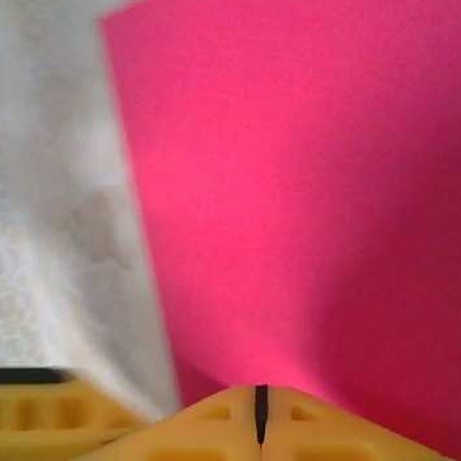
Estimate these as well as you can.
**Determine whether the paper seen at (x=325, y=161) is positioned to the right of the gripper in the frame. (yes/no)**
Yes.

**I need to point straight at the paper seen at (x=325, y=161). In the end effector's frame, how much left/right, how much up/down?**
Move the gripper 1.2 cm right and 3.9 cm up.

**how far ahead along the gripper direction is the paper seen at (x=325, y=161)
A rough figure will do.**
Something like 1 inch.

